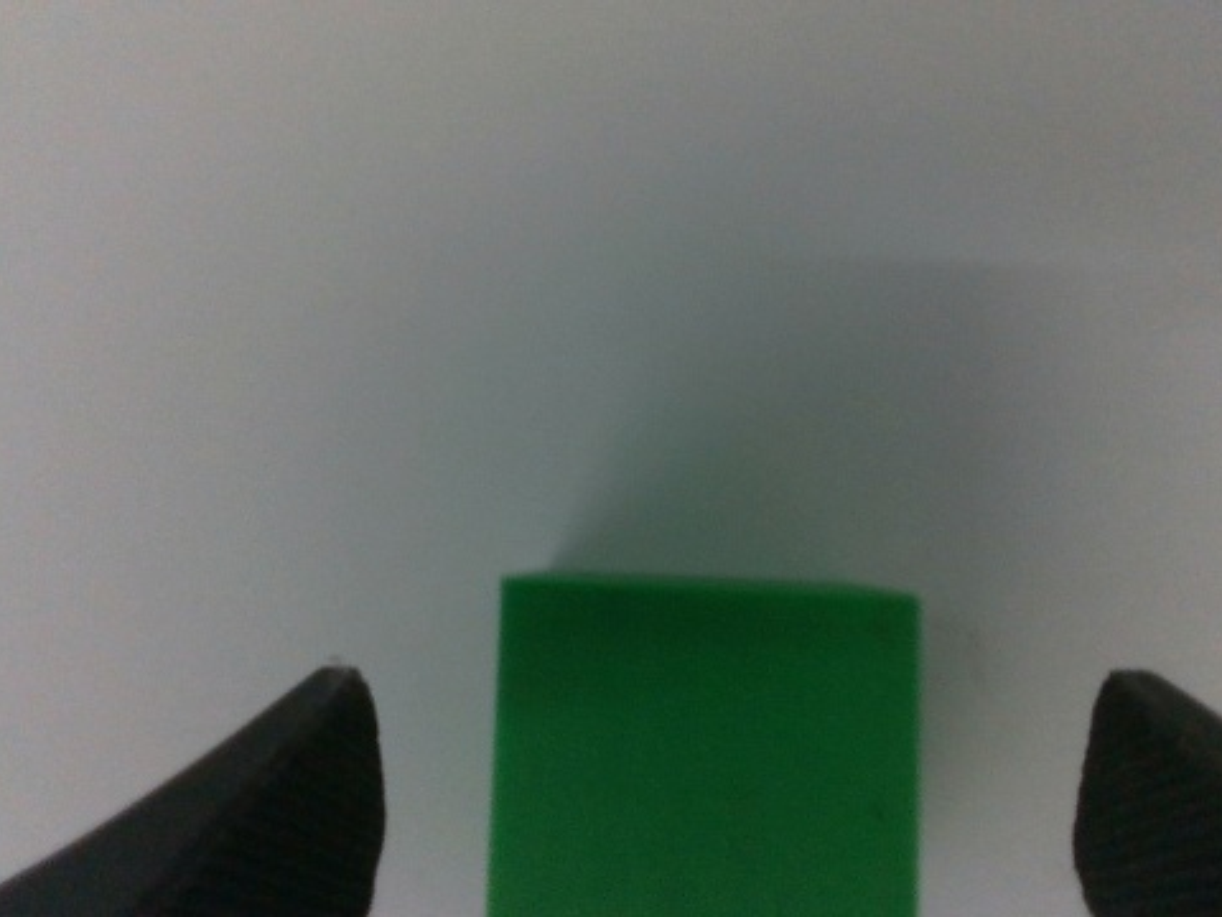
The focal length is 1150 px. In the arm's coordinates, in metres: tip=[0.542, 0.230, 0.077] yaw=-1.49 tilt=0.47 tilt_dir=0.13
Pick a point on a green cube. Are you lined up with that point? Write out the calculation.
Green cube: at (706, 739)
Where the gripper would land: (724, 737)
Gap right in the picture ≈ -0.002 m
Gap up in the picture ≈ 0.000 m
Picture right, in the arm's axes = (cos(yaw), sin(yaw)) = (cos(-1.49), sin(-1.49)) = (0.081, -0.997)
Picture up, in the arm's axes = (-sin(yaw), cos(yaw)) = (0.997, 0.081)
Move = gap right * picture right + gap up * picture up = -0.002 * (0.081, -0.997) + 0.000 * (0.997, 0.081) = (0.000, 0.002) m
New position = tip + move = (0.542, 0.230) + (0.000, 0.002) = (0.542, 0.232) m
Length of the move = sqrt(0.000^2 + 0.002^2) = 0.002 m
Lined up (within 0.02 m)? 0.002 < 0.02, so yes
